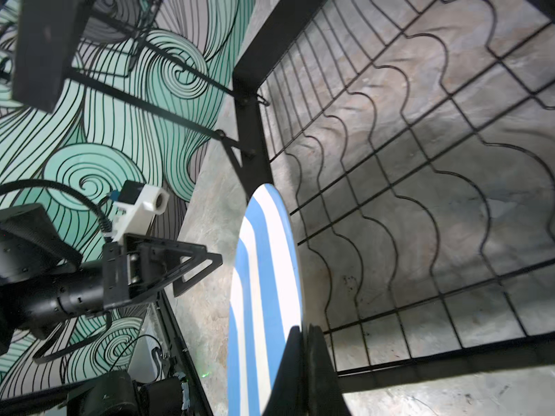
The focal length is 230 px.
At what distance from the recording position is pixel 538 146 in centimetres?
13.4

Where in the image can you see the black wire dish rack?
(430, 180)

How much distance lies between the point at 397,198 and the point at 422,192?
0.02 m

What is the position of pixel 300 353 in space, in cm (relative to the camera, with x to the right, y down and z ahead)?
(0.8, 4.4, 7.5)

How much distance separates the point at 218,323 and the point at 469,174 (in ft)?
1.26

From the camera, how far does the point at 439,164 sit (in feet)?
0.57

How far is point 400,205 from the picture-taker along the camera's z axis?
19.3cm

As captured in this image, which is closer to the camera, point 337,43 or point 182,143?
point 337,43

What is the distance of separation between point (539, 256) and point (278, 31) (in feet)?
1.24

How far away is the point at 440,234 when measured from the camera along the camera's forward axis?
168 millimetres

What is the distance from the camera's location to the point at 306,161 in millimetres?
291

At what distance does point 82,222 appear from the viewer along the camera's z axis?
1.798ft

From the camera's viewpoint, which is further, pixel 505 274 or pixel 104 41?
pixel 104 41

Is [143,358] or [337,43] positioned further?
[143,358]

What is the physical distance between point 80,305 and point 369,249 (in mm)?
309

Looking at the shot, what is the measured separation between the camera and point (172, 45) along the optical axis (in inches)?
20.59

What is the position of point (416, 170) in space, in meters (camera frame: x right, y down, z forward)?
(0.119, -0.030, 0.187)

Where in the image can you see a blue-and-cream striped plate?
[265, 288]

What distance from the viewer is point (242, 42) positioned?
547 mm
